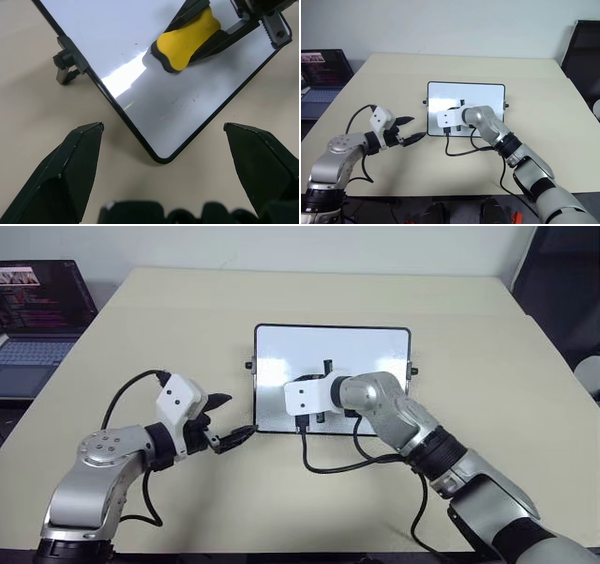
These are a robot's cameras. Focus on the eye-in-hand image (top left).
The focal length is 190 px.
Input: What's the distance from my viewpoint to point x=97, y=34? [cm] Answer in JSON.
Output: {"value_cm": 16}
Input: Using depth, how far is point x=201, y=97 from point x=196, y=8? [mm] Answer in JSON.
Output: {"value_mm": 82}
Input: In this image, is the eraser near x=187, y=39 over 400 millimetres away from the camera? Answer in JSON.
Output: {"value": false}
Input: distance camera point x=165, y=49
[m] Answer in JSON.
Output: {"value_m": 0.16}
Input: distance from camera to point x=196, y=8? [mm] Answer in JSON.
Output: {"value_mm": 156}
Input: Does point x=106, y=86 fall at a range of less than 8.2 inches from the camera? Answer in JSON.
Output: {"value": true}
